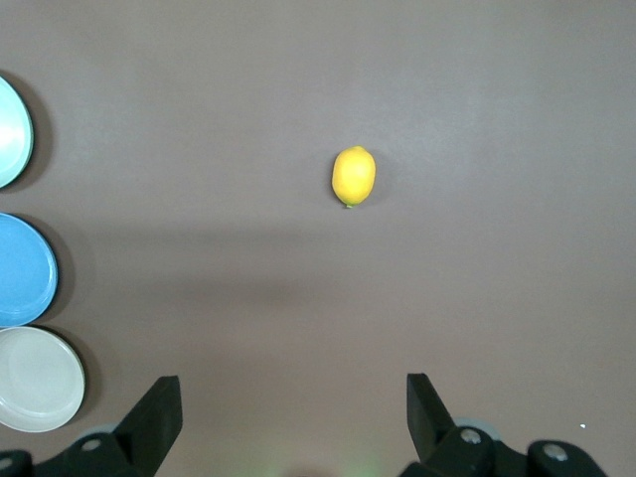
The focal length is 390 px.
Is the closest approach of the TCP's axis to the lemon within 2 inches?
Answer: no
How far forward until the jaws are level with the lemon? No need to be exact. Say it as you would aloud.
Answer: sixteen inches
